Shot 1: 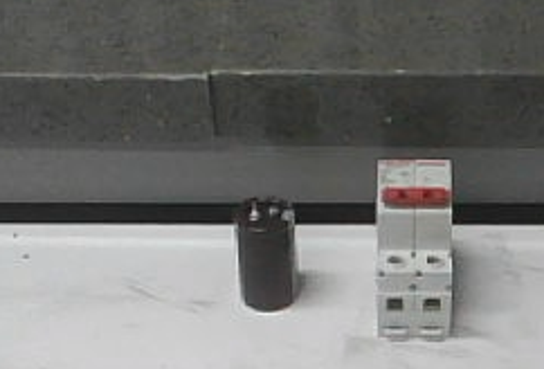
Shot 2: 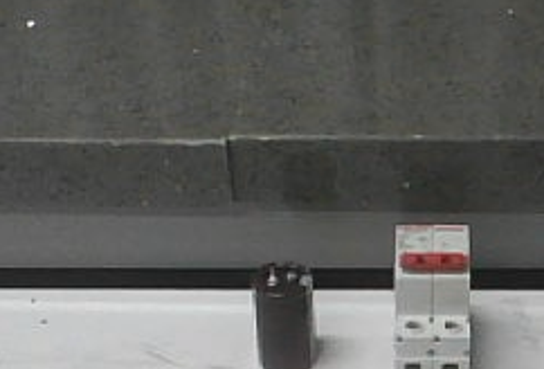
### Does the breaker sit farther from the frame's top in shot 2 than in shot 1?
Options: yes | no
yes

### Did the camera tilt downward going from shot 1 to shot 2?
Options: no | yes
no

